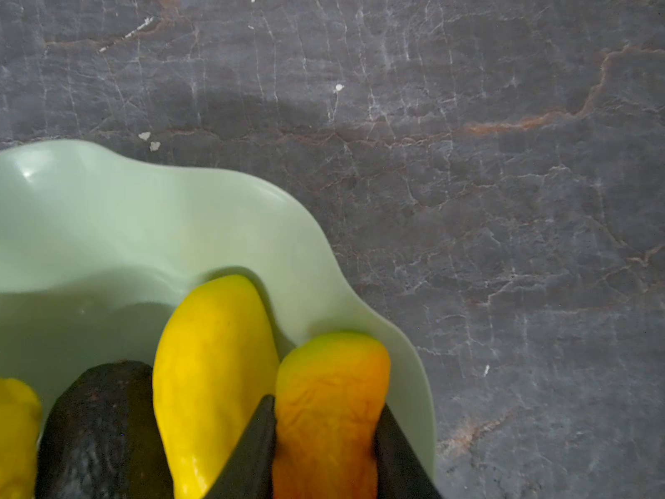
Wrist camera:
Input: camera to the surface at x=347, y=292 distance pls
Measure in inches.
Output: 4.1 inches
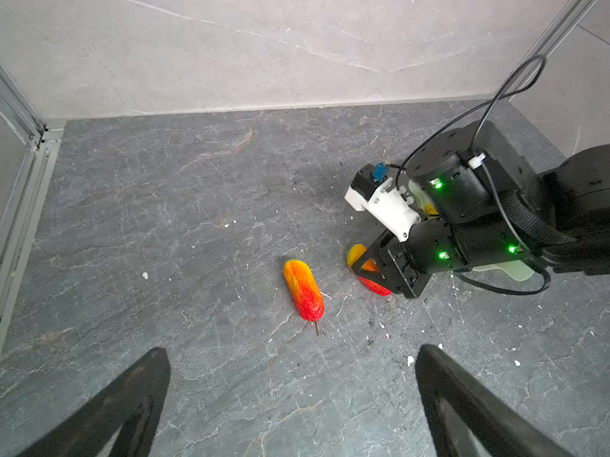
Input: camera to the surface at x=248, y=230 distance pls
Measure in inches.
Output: 16.2 inches
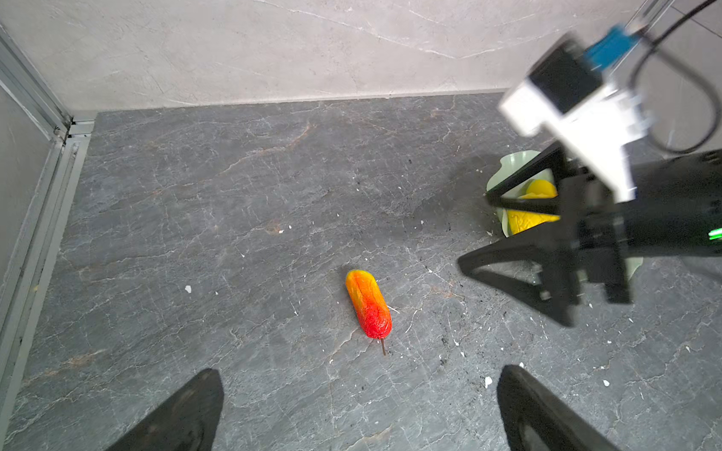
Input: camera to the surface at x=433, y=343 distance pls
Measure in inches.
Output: 14.0 inches
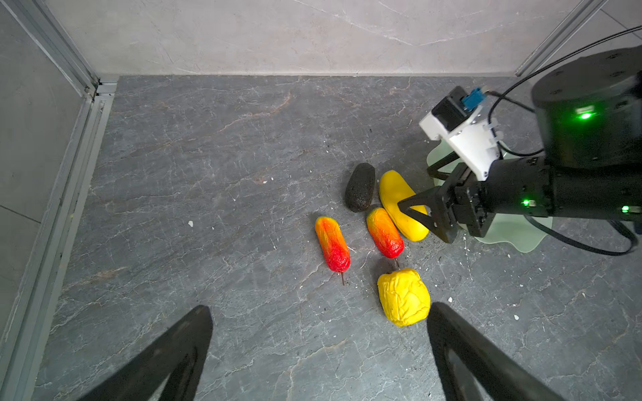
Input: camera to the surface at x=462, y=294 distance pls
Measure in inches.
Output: 14.2 inches
